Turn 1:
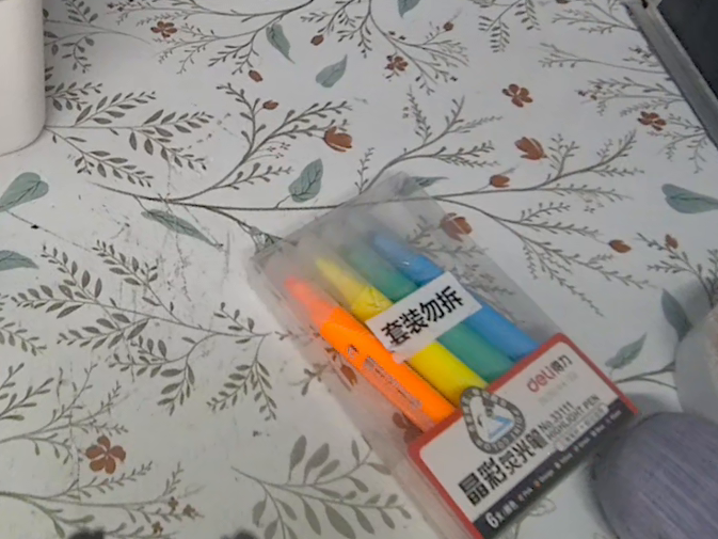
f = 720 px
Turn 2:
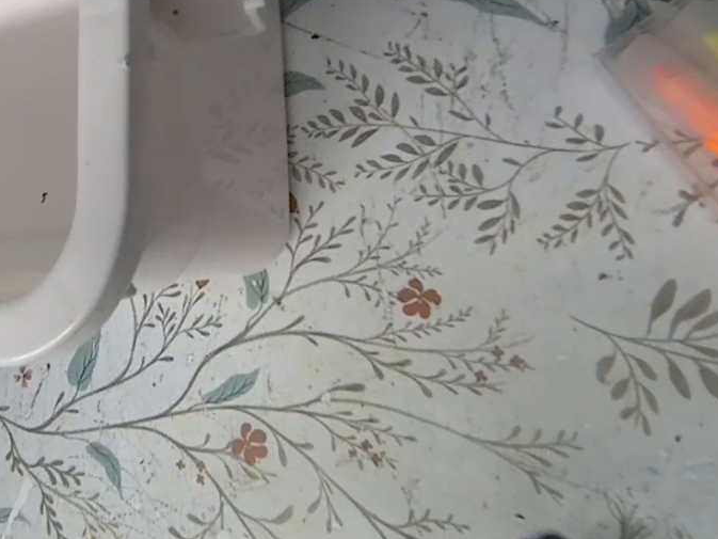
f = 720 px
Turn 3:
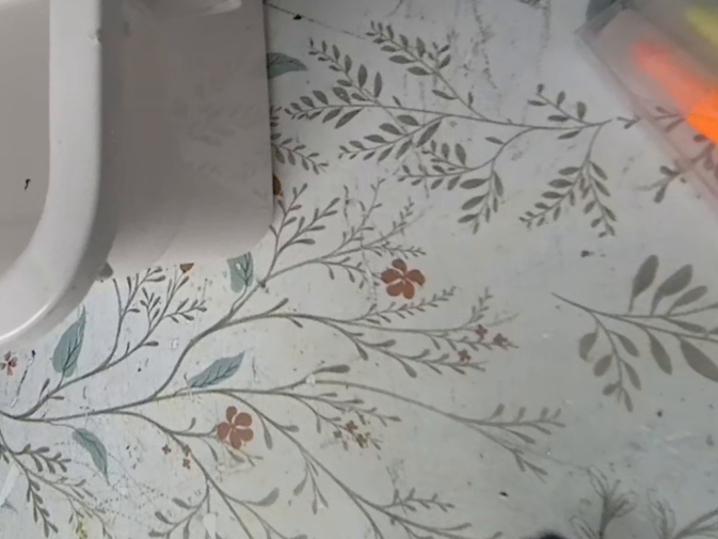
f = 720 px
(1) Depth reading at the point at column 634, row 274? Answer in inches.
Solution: About 10.8 in.
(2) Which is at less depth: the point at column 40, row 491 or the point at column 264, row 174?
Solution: The point at column 264, row 174.
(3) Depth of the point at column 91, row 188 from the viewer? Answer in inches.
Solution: About 5.4 in.
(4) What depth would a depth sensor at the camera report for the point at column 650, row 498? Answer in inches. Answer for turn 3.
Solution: About 10.7 in.
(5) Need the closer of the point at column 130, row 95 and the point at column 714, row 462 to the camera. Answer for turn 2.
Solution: The point at column 130, row 95.
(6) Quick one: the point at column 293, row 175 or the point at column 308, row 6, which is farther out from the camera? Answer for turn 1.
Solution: The point at column 308, row 6.
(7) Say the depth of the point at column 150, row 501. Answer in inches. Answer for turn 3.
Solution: About 12.4 in.
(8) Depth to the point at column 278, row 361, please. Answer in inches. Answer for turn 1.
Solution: About 12.8 in.
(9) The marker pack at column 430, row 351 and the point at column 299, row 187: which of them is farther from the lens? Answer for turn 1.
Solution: The point at column 299, row 187.
